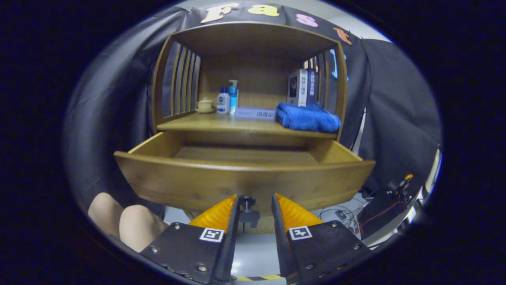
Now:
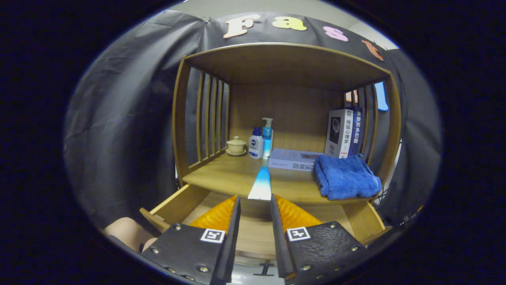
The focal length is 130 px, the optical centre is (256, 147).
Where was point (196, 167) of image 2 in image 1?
[170, 119]
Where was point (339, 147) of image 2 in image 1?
[297, 98]
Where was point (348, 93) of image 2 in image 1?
[306, 62]
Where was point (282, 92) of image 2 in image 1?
[246, 61]
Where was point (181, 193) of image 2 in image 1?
[156, 137]
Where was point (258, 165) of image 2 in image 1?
[226, 117]
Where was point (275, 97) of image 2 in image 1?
[240, 64]
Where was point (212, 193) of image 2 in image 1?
[185, 147]
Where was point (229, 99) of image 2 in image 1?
[199, 68]
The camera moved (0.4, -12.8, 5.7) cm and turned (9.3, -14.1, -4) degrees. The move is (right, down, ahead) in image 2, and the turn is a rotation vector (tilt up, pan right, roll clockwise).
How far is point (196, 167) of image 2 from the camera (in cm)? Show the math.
In image 1: (170, 119)
Lens distortion: too large to triangulate
Estimated depth ≈ 37.1 cm
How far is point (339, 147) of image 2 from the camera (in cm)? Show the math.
In image 1: (297, 98)
Lens distortion: too large to triangulate
Estimated depth ≈ 37.5 cm
